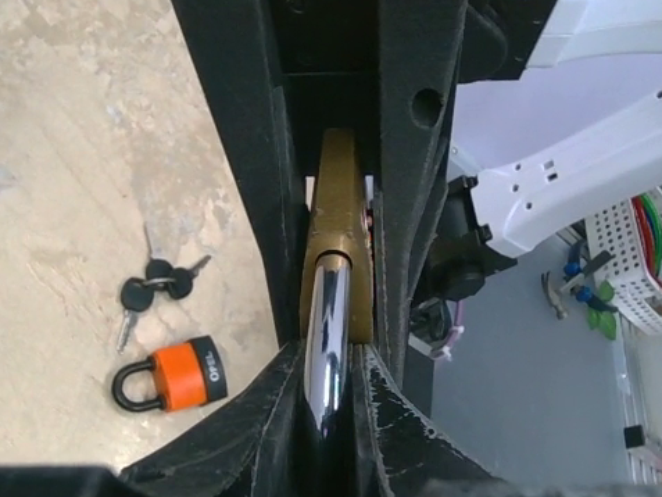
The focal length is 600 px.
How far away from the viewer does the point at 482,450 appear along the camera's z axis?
1.935 ft

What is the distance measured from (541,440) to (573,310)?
0.244m

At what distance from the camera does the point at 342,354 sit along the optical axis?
12.0 cm

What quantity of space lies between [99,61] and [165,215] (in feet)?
0.450

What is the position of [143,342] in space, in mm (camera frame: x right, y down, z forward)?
(-127, 64, 414)

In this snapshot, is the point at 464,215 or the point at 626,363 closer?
the point at 464,215

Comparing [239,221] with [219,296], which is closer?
[219,296]

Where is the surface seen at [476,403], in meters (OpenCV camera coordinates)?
(0.153, 0.161, 0.616)

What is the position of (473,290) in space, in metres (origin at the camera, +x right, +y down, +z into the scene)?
(0.123, 0.036, 0.509)

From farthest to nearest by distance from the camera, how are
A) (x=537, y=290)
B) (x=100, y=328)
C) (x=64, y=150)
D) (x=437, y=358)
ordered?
(x=537, y=290), (x=437, y=358), (x=64, y=150), (x=100, y=328)

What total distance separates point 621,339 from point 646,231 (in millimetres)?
241

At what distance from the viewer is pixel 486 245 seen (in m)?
0.481

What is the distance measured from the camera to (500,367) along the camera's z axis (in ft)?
2.199

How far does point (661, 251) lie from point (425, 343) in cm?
65.3

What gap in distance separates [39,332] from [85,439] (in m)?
0.071

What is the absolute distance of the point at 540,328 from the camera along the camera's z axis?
0.765 m

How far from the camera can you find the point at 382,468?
72 mm

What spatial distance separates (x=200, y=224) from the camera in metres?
0.486

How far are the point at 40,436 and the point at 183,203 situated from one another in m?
0.202

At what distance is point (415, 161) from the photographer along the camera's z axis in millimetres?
154

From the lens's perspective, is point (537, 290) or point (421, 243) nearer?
point (421, 243)

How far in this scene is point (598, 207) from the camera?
44.4cm

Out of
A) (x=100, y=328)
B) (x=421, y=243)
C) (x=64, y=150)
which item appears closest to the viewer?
(x=421, y=243)
